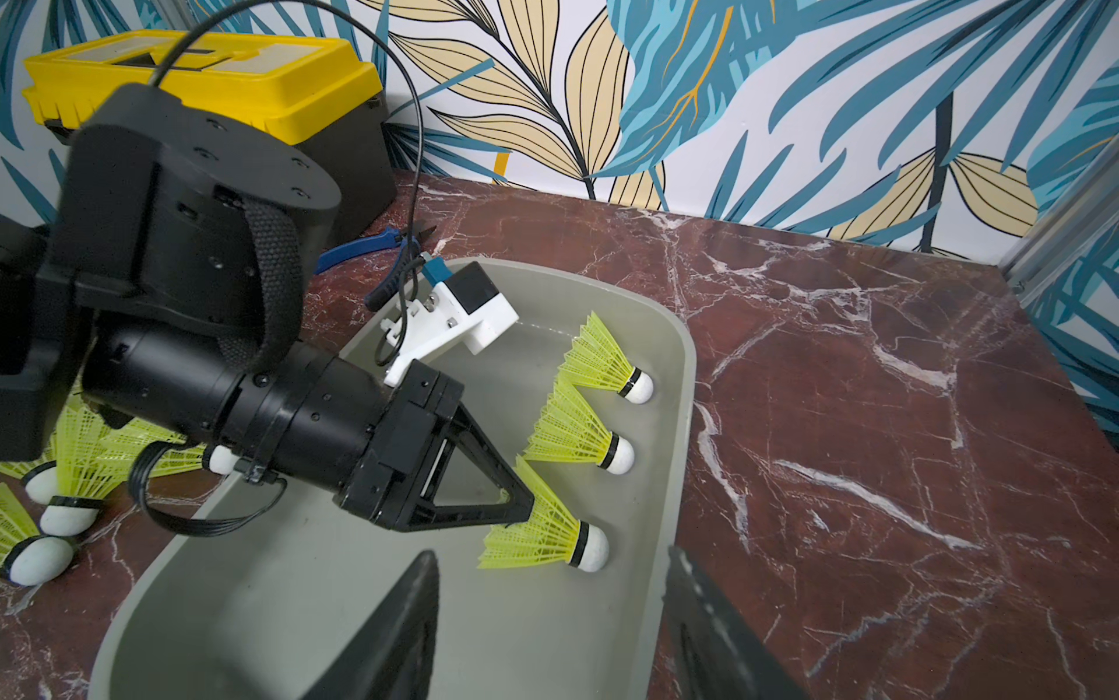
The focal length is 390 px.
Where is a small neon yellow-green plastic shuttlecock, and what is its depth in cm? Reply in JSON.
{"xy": [573, 438], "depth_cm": 28.5}
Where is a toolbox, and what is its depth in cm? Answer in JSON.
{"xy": [297, 86], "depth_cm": 38.8}
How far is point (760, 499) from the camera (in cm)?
29.0
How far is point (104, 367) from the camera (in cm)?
14.8
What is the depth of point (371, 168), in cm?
50.6
